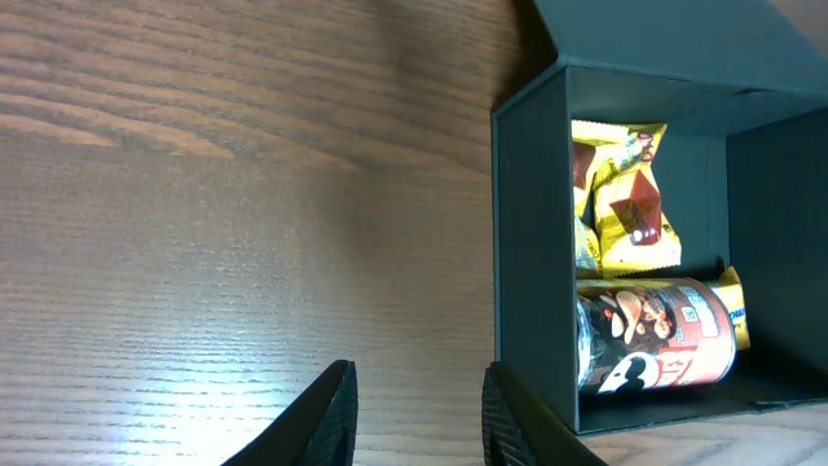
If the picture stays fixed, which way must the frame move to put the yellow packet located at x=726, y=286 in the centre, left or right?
Right
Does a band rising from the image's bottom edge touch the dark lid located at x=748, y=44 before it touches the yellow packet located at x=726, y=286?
No
